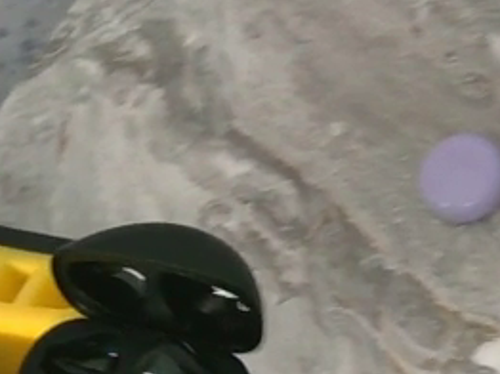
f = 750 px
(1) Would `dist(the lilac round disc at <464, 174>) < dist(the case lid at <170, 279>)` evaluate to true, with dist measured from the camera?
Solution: no
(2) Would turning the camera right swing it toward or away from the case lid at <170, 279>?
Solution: away from
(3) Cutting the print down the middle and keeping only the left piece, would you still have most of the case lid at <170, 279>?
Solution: yes
